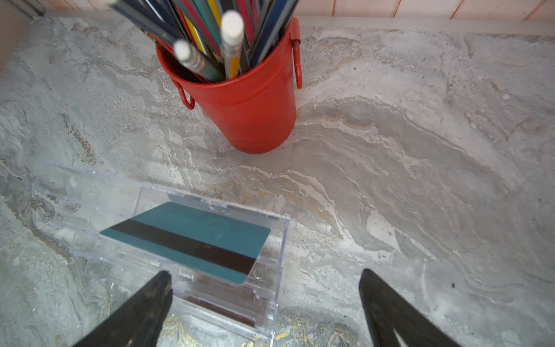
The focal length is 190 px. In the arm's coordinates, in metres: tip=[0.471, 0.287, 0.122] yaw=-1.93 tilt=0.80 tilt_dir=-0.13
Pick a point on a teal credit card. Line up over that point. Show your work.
Teal credit card: pixel (216, 243)
Spot straight below the gripper: (285, 258)
Error right in the picture ≈ -0.028 m
Error up in the picture ≈ 0.016 m
Picture right, in the arm's axes = (cos(yaw), sin(yaw)) = (cos(-1.93), sin(-1.93)) = (-0.352, -0.936)
Picture up, in the arm's axes = (-sin(yaw), cos(yaw)) = (0.936, -0.352)
Move = error right * picture right + error up * picture up = -0.028 * (-0.352, -0.936) + 0.016 * (0.936, -0.352) = (0.025, 0.021) m
New position = tip + move = (0.471, 0.287) + (0.025, 0.021) = (0.496, 0.308) m
Length of the move = sqrt(0.025^2 + 0.021^2) = 0.033 m
Lined up already (within 0.02 m)? 0.033 >= 0.02, so no
